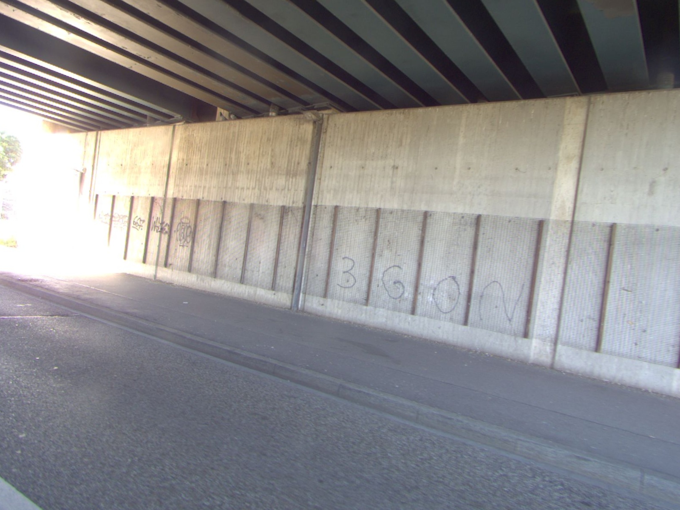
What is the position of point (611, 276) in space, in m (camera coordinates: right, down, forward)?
(4.32, 0.32, 6.59)

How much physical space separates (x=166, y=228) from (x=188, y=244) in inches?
47.1

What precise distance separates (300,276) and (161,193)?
5.98 meters

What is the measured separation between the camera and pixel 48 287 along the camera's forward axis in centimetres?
928

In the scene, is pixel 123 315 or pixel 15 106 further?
pixel 15 106

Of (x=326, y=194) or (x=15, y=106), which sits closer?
(x=326, y=194)

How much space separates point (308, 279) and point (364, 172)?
267 cm

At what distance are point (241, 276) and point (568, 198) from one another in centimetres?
759

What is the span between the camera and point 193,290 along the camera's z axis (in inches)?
453

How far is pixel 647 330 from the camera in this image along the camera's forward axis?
6.30 m

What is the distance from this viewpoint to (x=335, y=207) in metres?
9.52

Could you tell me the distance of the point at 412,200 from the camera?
8506 mm

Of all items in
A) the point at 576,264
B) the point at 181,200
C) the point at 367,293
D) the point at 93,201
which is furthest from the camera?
the point at 93,201

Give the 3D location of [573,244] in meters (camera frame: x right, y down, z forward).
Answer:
(3.88, -0.17, 6.92)

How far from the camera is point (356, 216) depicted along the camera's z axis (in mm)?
9173

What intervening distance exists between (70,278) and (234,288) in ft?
14.3

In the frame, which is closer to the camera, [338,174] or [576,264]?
[576,264]

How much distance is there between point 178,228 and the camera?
12.3 metres

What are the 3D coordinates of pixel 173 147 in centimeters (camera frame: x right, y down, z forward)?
(-501, -313, 1283)

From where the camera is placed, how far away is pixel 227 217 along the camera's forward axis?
1130 cm

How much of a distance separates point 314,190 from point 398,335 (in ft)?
12.5

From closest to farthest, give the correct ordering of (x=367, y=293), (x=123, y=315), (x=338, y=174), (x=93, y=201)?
(x=123, y=315)
(x=367, y=293)
(x=338, y=174)
(x=93, y=201)

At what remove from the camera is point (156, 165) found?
1314cm
